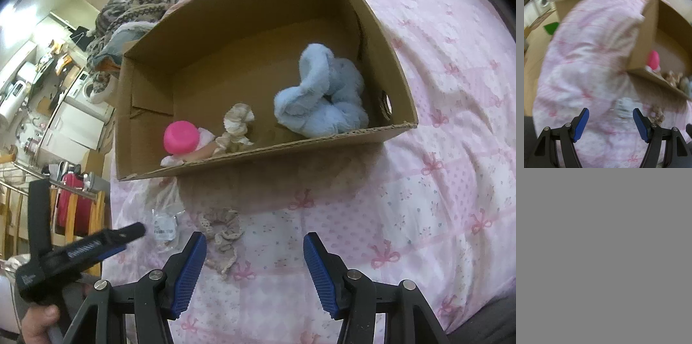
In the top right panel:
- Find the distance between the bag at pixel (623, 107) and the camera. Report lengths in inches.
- about 5 in
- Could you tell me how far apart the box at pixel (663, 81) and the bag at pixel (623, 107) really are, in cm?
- about 8 cm
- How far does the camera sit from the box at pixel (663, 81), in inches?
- about 4 in
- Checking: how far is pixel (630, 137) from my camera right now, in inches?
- about 5 in
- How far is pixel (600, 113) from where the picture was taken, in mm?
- about 141 mm
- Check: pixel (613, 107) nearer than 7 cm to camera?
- no
